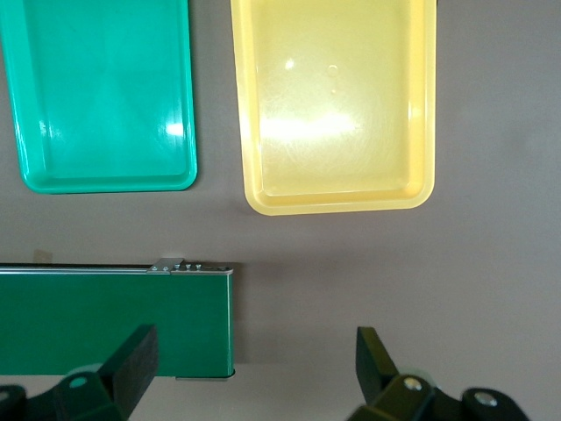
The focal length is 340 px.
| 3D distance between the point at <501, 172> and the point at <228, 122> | 40.4 centimeters |
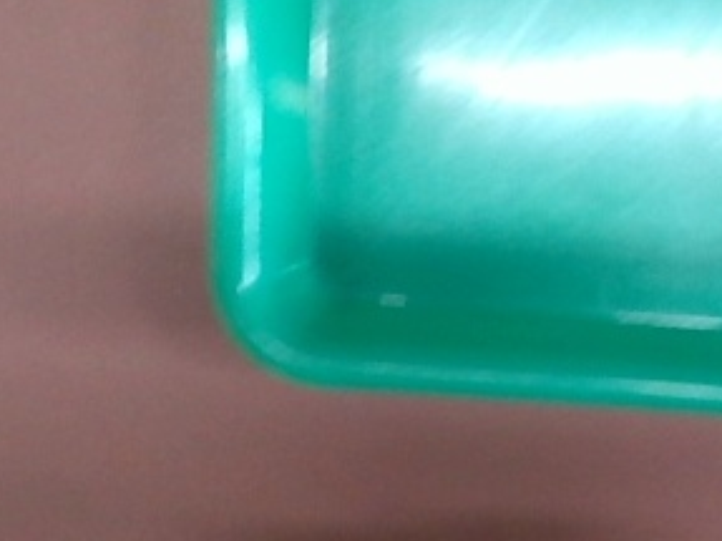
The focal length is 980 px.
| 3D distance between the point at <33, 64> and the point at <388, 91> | 9.7 centimeters |
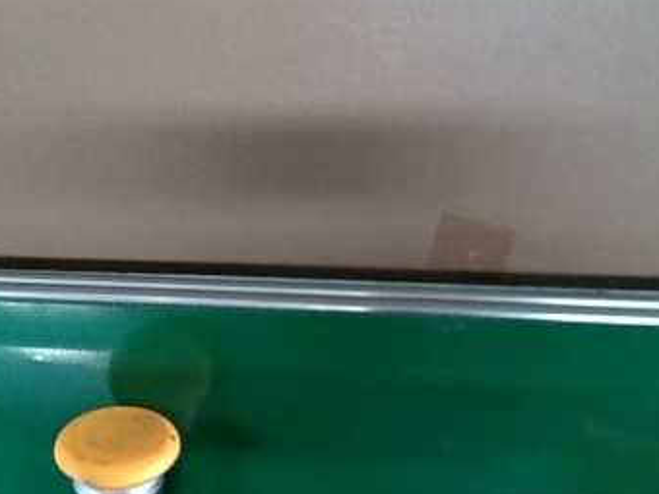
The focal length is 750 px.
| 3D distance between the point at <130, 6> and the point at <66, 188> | 7.9 centimeters |
